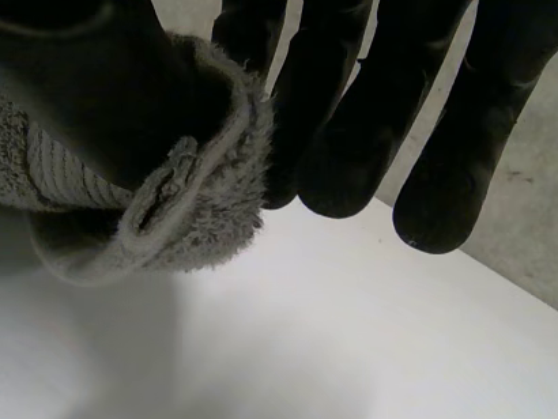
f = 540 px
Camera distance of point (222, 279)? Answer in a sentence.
In this image, the depth of point (222, 279) is roughly 29.7 centimeters.
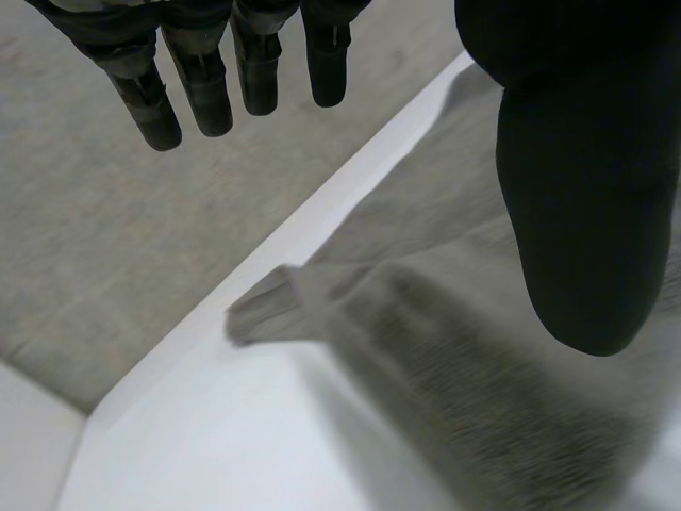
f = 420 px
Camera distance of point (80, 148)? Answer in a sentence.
In this image, the depth of point (80, 148) is roughly 57.7 centimeters.
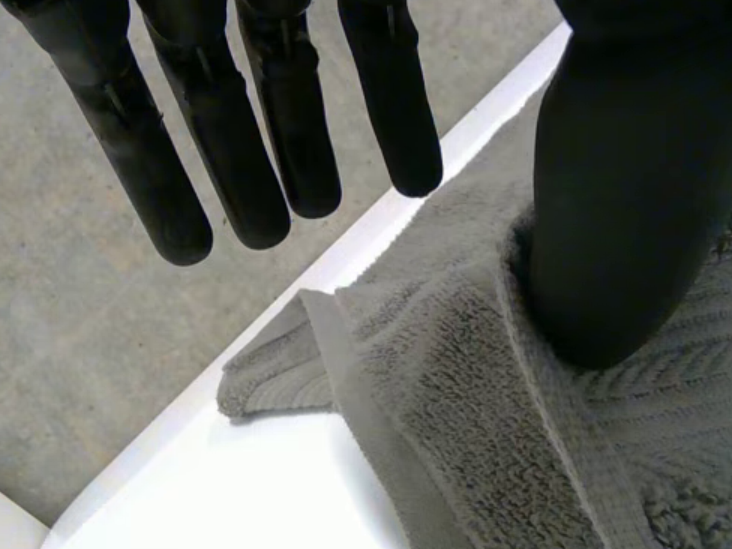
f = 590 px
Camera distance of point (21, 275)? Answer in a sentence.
In this image, the depth of point (21, 275) is roughly 58.7 centimeters.
